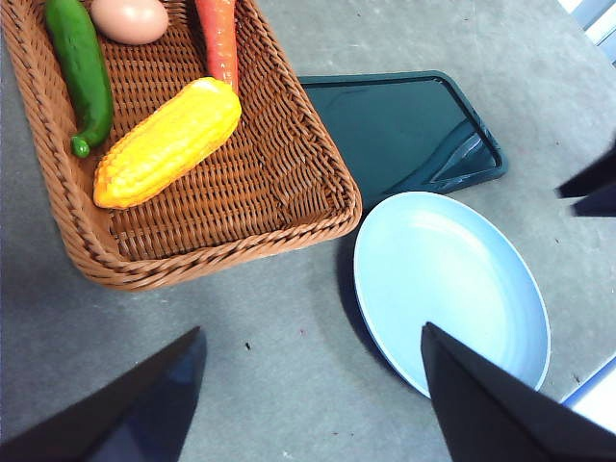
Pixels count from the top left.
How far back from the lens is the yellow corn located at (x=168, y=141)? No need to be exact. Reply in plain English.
Relative to the camera, the yellow corn located at (x=168, y=141) sits at a depth of 0.30 m.
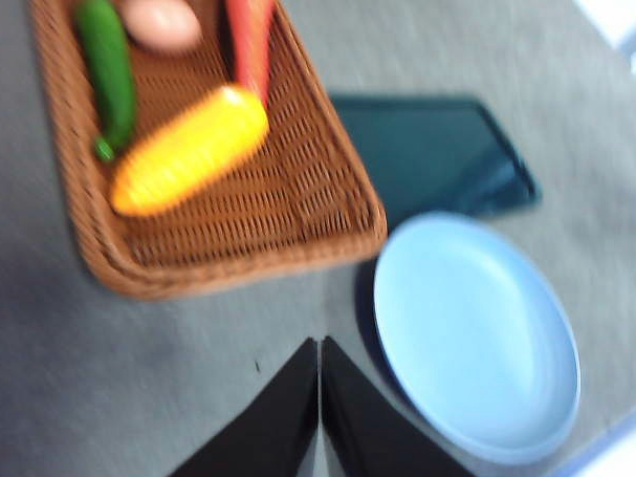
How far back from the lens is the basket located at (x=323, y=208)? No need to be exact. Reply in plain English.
Relative to the camera, the basket located at (x=323, y=208) sits at a depth of 0.37 m.
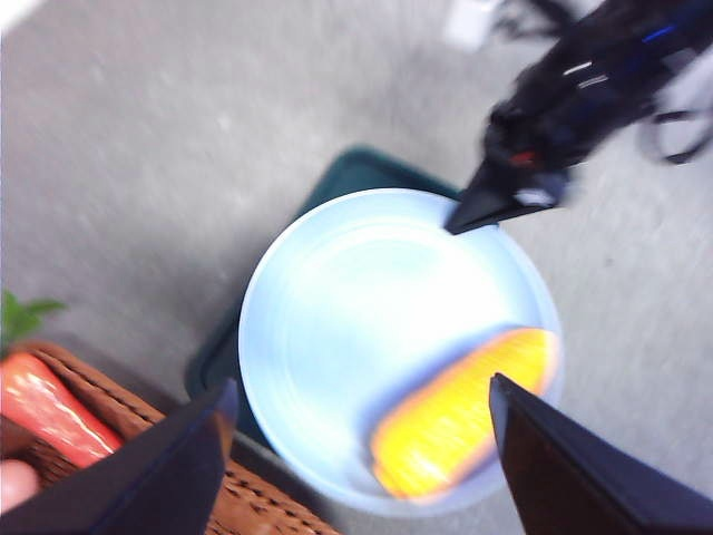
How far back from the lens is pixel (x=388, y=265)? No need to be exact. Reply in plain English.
Relative to the camera, pixel (x=388, y=265) sits at a depth of 0.34 m.
